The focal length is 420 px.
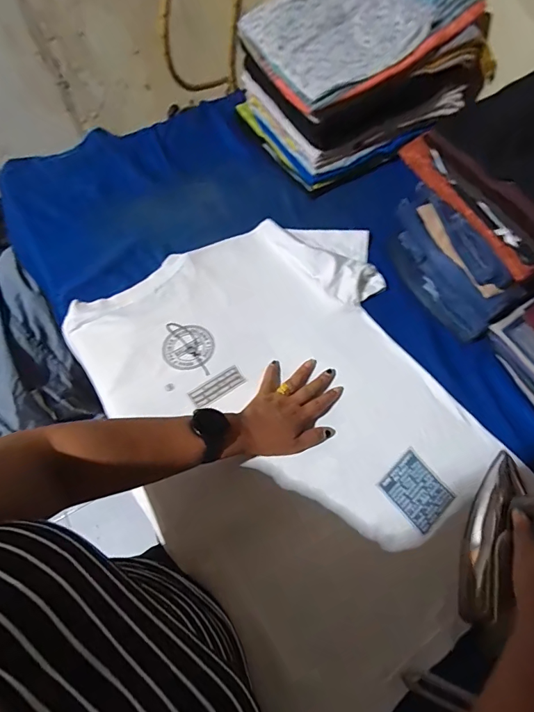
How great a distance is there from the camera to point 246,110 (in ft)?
2.728

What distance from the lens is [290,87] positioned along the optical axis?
26.78 inches

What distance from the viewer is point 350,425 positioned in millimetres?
555

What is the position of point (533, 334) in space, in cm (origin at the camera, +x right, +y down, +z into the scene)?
(34.1, -2.5, 52.1)

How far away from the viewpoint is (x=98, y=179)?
0.807m

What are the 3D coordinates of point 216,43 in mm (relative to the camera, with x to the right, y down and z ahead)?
(-146, -932, 1363)

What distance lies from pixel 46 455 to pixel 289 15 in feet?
2.444

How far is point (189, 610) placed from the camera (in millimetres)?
346

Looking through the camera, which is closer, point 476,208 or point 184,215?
point 476,208

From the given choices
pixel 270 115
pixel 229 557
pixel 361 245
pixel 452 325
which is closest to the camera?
pixel 229 557

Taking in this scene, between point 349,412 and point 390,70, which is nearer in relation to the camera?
point 349,412

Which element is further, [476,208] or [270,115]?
[270,115]

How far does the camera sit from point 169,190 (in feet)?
2.602

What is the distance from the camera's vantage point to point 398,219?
0.645 m

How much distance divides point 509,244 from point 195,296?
428 millimetres

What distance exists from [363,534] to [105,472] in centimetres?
30.1

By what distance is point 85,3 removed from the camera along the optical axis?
3.766 feet

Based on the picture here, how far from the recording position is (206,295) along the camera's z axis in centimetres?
65.0

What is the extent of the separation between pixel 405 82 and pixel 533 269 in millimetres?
385

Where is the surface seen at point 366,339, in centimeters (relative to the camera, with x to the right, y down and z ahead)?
(15.0, -2.1, 61.7)

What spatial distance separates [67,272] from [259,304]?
32.0 centimetres

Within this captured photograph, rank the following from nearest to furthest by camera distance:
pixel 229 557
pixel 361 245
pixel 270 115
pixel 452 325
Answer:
1. pixel 229 557
2. pixel 452 325
3. pixel 361 245
4. pixel 270 115

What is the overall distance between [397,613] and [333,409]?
0.257m
